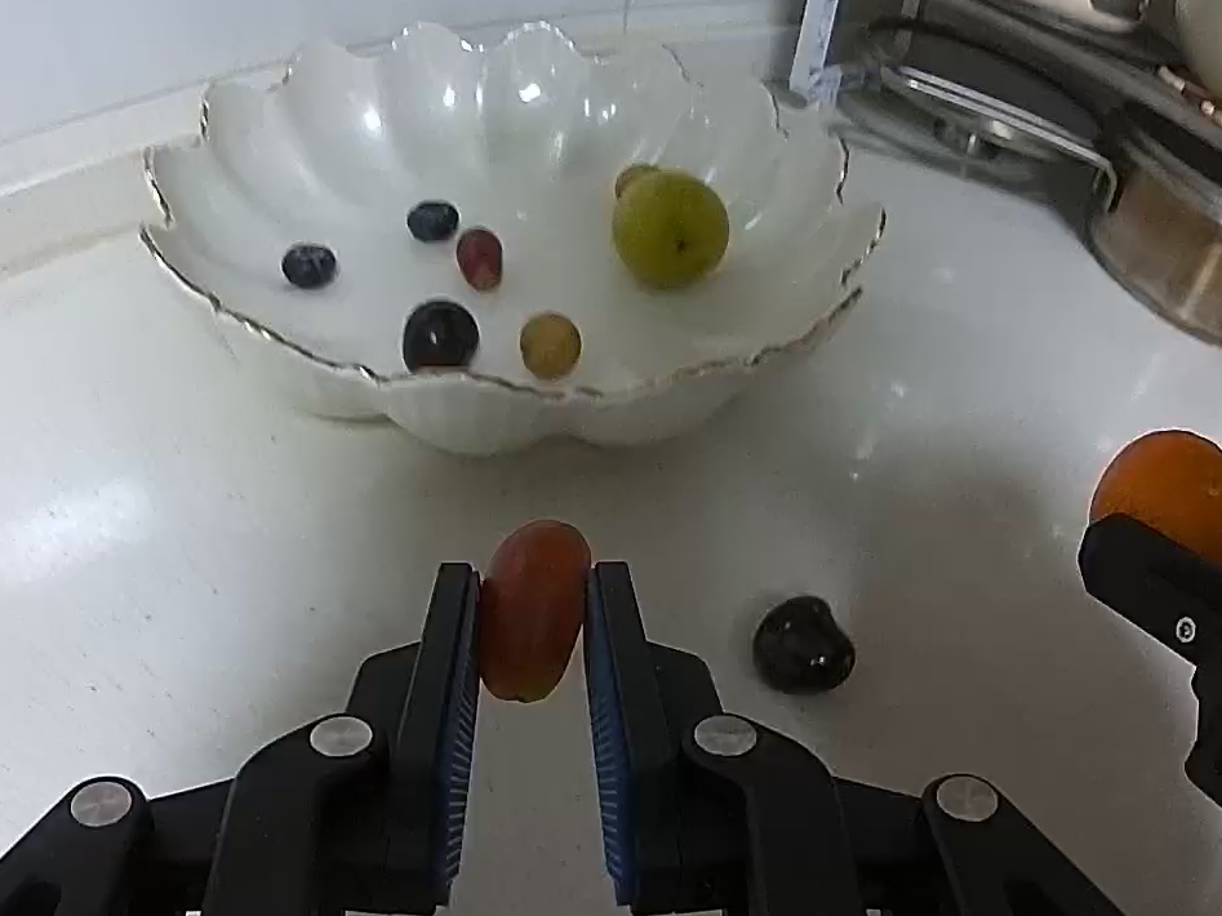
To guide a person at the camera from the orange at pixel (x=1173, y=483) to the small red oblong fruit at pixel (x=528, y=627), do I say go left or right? Left.
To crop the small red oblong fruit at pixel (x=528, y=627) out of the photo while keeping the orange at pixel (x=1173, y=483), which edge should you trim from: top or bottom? Bottom.
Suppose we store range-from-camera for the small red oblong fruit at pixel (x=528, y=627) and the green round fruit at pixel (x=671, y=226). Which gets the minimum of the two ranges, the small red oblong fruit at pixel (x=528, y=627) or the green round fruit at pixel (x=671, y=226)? The small red oblong fruit.
